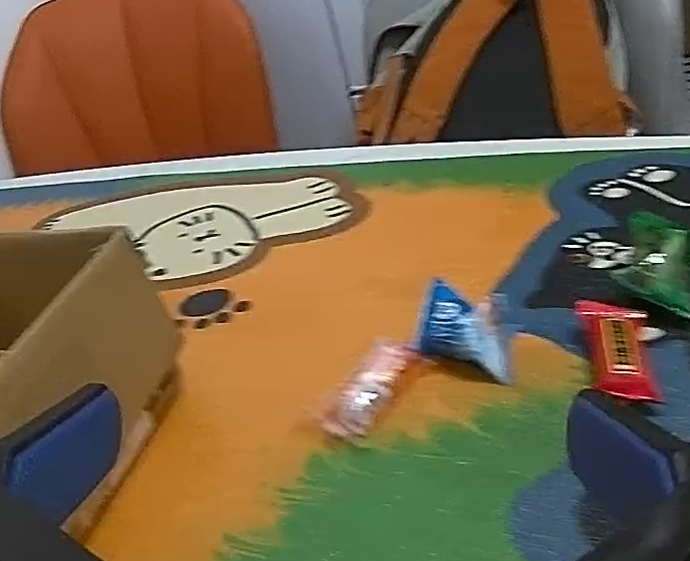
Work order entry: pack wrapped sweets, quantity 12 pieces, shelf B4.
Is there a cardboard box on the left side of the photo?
Yes, part of an open cardboard box is on the left.
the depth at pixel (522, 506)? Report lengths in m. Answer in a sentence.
The z-distance from the camera to pixel (522, 506) is 0.296 m.
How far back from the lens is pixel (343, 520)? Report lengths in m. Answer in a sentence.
The distance between the camera and pixel (343, 520) comes out to 0.313 m.
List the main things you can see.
Cardboard box, small wrapped packets, cartoon-patterned table, gripper fingers, orange chair back, bag with orange straps.
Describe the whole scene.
Several small wrapped items lie on a table covered with a colourful cartoon animal design, next to an open cardboard box. Two dark blue gripper fingers reach in from the lower corners. Behind the table are an orange chair back and a bag with orange straps.
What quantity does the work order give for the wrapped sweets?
The work order gives a quantity of 12 pieces.
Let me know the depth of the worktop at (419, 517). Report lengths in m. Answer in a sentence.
The z-distance from the camera to the worktop at (419, 517) is 0.305 m.
